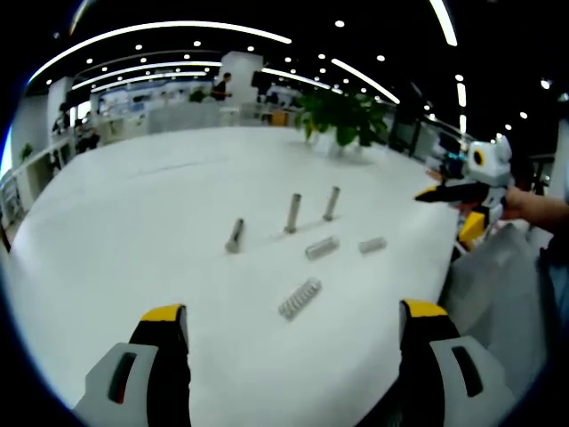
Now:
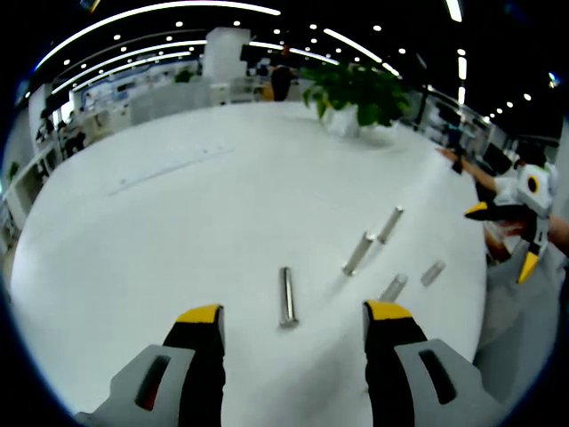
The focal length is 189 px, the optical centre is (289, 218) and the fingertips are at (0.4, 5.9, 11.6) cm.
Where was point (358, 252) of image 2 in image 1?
[292, 210]
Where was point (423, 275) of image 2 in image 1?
[360, 244]
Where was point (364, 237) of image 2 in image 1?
[296, 195]
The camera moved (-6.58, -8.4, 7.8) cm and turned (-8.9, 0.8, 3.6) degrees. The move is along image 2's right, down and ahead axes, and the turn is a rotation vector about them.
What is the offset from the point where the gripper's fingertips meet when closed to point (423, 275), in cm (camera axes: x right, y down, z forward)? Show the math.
Match in image 1: (360, 244)
Lens distortion: too large to triangulate
Depth ≈ 19.1 cm
Right of the camera ≈ 17.3 cm
Down from the camera ≈ 7.4 cm
From the fingertips = (right, down, depth) - fingertips = (17.3, 7.4, 19.1) - (0.4, 5.9, 11.6) = (16.9, 1.5, 7.5) cm
If I closed now, would that point be between the fingertips? no
